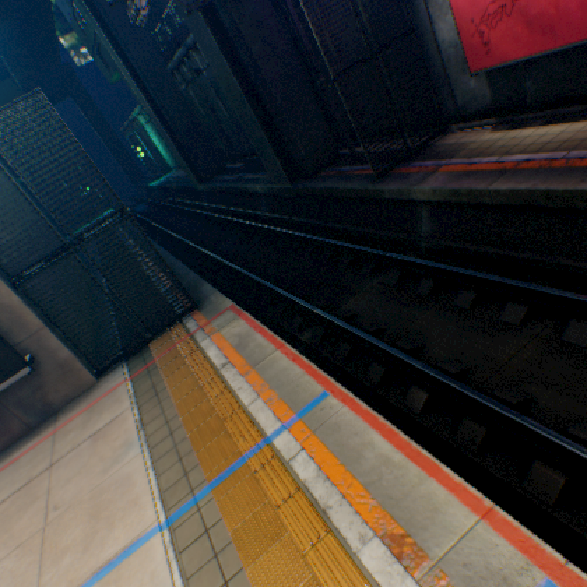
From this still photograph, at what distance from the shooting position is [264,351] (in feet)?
22.9

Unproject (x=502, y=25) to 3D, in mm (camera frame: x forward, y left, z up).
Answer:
(8216, -3780, 4796)

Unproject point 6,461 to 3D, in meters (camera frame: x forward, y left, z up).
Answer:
(8.21, 5.27, -3.12)

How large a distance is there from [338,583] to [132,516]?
116 inches

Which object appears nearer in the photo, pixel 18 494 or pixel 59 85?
pixel 18 494

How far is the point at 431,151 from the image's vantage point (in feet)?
36.2

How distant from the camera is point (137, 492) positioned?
552 cm

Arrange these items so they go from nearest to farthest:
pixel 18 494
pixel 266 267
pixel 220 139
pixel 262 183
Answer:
pixel 18 494 → pixel 266 267 → pixel 262 183 → pixel 220 139

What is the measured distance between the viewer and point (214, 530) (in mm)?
4435

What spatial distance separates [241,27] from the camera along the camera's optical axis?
13065 millimetres

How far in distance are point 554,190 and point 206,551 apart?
22.1ft

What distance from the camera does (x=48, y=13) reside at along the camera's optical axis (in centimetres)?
3871

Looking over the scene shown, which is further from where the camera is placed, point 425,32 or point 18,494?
point 425,32

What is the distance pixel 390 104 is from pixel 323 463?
358 inches

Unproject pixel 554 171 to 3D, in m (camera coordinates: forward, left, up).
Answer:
(7.17, -4.19, 1.94)

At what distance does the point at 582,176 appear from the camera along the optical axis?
21.7 feet

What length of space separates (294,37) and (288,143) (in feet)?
11.8

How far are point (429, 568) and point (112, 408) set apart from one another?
6296 mm

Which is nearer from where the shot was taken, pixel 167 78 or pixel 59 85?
pixel 167 78

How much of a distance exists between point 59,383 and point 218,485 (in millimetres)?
5497

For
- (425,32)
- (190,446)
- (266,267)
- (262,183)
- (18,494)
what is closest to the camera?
(190,446)

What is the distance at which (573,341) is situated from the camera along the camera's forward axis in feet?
18.7

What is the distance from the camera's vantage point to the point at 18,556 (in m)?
5.64
